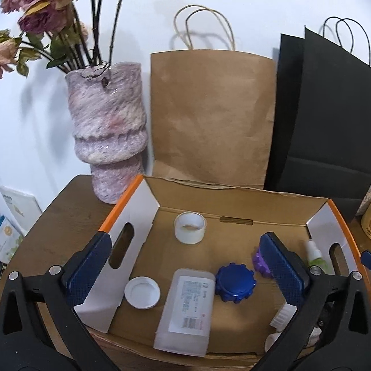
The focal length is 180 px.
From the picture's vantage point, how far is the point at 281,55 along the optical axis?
19.5 centimetres

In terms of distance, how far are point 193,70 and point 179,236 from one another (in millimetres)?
243

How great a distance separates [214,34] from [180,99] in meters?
0.14

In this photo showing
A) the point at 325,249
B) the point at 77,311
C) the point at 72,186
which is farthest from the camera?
the point at 72,186

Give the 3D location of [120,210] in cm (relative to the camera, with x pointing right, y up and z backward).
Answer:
(-7.9, -3.0, -20.3)

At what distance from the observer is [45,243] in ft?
0.70

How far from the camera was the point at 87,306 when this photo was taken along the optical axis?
118 millimetres

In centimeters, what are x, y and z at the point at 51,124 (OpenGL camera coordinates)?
(-34.8, 15.6, -33.6)

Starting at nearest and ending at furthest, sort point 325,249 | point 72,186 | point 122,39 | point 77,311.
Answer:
1. point 77,311
2. point 325,249
3. point 122,39
4. point 72,186

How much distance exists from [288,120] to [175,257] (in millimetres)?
248

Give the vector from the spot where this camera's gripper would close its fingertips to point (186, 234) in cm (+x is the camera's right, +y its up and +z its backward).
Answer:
(0.3, -3.5, -10.0)

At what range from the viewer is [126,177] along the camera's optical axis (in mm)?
286

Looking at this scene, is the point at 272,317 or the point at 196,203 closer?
the point at 272,317

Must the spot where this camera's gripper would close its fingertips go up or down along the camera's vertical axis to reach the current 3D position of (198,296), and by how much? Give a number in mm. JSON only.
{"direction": "down", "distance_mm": 60}

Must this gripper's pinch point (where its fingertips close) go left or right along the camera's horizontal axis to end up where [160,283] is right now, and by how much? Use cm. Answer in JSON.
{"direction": "left", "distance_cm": 2.9}

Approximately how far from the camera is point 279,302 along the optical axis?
0.534 feet

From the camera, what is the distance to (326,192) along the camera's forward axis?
0.24 m

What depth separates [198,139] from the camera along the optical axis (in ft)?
0.88

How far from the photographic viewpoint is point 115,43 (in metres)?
0.23

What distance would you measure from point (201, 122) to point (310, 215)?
247mm

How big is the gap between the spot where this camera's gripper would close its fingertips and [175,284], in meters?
0.06

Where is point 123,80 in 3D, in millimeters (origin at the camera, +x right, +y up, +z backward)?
(-83, 138, -193)

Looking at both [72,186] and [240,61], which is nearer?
[240,61]

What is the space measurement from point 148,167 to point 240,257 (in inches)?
9.91

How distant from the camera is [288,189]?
24.4cm

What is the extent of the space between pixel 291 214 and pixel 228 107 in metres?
0.20
